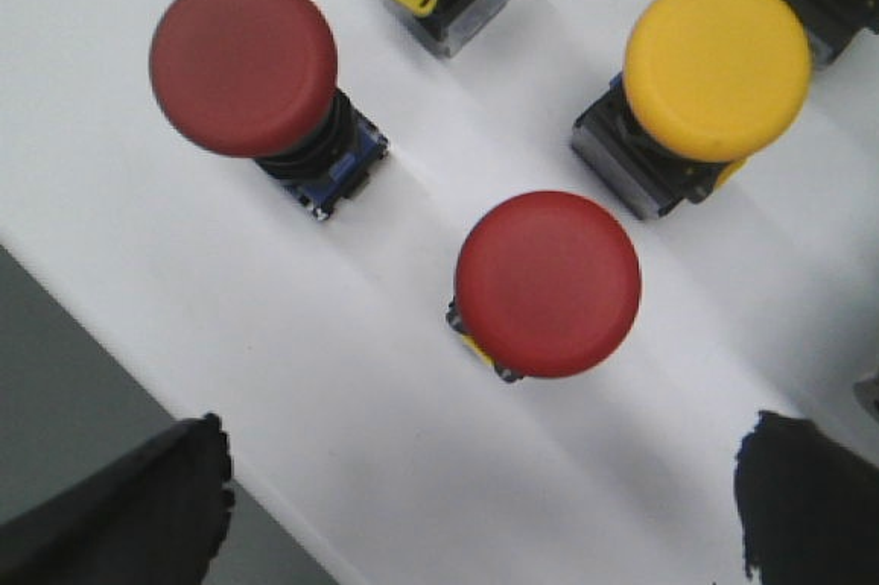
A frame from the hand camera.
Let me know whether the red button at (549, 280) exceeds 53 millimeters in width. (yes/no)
No.
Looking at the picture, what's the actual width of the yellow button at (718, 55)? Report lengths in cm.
3.8 centimeters.
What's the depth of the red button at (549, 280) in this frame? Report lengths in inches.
5.9 inches.
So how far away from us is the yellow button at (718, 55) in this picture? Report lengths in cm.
15.3 centimeters.
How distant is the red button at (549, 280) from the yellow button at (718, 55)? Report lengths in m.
0.058 meters.
